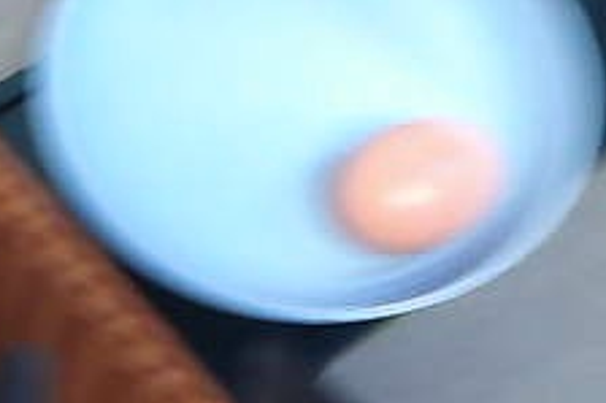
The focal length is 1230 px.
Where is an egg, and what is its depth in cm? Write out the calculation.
Pixel: (420, 182)
Opposite edges: (339, 223), (494, 146)
Span in the image = sqrt((494 - 339)**2 + (223 - 146)**2) = 173 px
Physical span ~ 6.4 cm
Distance = focal length * physical span / span in the image = 1230 * 6.4 / 173 = 45.5 cm
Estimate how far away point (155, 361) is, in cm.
36.3
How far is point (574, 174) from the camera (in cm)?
45.7
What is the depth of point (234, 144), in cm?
47.3
